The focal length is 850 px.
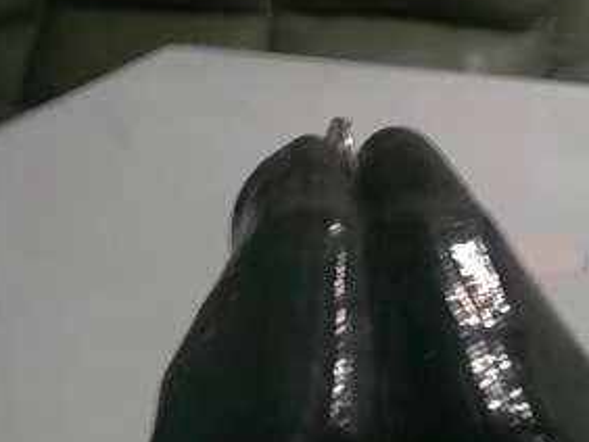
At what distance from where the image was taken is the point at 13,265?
399 mm

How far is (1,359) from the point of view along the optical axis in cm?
32.8

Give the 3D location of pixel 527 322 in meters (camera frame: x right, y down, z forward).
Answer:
(0.018, 0.008, 0.066)

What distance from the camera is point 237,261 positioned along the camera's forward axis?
2.88 inches

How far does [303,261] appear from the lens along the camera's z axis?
6.9 centimetres

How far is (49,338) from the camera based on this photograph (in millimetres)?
343

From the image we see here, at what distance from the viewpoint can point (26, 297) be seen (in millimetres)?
373

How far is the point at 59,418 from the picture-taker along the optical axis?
0.979 ft

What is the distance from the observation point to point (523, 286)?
0.069m

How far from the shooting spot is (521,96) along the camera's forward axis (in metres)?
0.814
